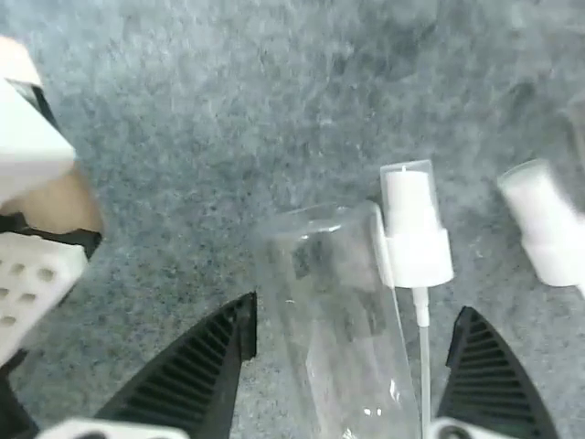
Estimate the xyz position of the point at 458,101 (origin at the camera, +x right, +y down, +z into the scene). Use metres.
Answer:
(0.056, -0.042, 0.147)

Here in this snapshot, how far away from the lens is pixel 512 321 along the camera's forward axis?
169 millimetres

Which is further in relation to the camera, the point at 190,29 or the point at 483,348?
the point at 190,29

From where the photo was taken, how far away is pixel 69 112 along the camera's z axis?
0.14 m

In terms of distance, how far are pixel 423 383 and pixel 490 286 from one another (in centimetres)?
4.8

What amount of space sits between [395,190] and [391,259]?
0.03 metres

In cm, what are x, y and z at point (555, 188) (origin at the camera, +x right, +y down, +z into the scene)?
(8.8, -1.1, 14.3)

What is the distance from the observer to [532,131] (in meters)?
0.15

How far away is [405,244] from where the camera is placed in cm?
14.6

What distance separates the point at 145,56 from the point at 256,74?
0.04 m

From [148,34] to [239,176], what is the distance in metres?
0.05

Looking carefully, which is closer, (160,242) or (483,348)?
(483,348)

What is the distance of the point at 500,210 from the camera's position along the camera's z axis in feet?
0.51

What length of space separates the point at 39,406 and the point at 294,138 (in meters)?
0.15

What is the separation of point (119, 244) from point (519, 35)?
0.16m

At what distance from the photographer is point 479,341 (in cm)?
9.7

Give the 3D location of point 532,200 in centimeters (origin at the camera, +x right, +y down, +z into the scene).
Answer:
(7.8, -0.7, 13.9)

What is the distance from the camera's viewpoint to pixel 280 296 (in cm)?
15.9

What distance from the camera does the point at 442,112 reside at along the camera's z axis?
0.483 feet

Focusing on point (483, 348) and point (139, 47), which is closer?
point (483, 348)

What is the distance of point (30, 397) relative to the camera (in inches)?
6.56
